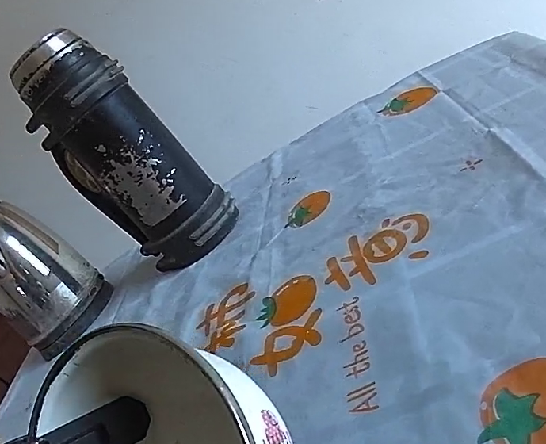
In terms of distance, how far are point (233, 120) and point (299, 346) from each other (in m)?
1.62

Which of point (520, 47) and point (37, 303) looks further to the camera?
point (37, 303)

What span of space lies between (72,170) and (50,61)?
0.518ft

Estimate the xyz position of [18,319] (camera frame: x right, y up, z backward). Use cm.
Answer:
(-38.9, -13.0, -66.4)

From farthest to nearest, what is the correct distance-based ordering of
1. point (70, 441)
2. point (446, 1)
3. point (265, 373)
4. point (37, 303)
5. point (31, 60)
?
point (446, 1) > point (37, 303) > point (31, 60) > point (265, 373) > point (70, 441)

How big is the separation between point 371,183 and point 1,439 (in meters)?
0.58

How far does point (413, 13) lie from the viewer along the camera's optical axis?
161.1 cm

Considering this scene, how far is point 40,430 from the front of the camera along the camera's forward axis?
0.501 ft

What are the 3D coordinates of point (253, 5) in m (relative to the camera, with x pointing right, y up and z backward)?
(-0.061, 0.802, -1.653)

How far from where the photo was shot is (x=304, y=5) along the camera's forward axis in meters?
1.64

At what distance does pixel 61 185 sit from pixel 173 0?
95.7 centimetres

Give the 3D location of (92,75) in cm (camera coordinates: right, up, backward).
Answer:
(-19.7, 17.7, -51.3)

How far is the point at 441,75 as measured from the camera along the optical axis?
63.7cm

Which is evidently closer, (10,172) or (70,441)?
(70,441)

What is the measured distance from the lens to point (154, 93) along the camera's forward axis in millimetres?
1836

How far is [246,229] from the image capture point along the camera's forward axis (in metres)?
0.57

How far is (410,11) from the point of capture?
160.7cm

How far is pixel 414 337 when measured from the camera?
27.2 centimetres

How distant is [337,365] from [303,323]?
6.3cm

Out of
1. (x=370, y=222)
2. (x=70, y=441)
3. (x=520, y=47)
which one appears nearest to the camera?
(x=70, y=441)

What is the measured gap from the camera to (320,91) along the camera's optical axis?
1.79 metres

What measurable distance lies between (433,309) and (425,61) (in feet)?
5.31

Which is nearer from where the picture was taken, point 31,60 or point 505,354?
point 505,354
